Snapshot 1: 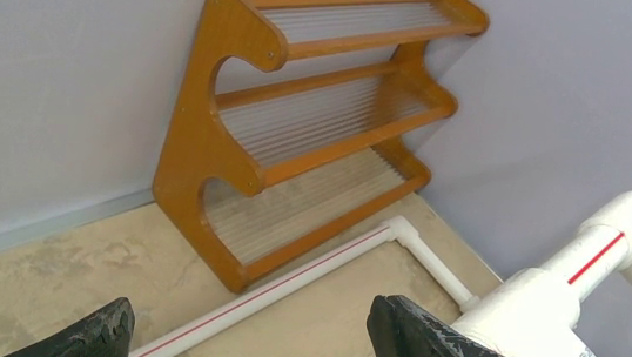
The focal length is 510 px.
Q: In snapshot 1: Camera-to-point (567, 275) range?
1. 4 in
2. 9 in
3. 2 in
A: 2
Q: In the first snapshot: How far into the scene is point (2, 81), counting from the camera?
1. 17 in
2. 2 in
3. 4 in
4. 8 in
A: 1
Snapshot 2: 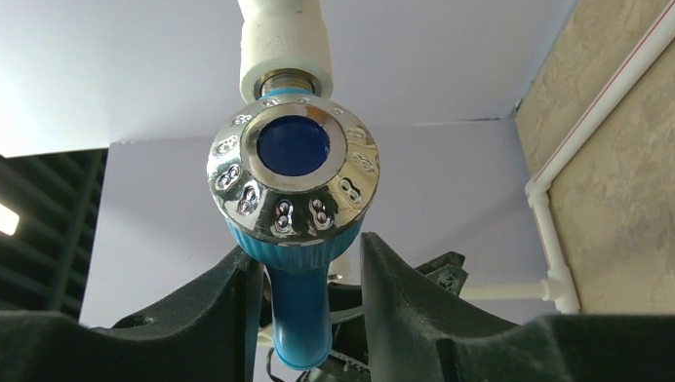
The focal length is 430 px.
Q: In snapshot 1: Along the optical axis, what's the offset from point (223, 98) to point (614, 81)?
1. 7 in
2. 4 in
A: 2
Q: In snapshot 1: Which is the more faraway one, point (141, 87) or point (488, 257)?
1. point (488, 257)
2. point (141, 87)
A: 1
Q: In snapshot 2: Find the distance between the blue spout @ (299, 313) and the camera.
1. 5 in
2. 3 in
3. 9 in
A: 1
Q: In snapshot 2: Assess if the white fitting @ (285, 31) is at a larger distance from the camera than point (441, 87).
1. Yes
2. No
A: 2
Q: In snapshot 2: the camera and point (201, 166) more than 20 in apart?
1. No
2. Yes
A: 2
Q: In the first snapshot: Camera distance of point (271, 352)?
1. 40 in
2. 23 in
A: 2
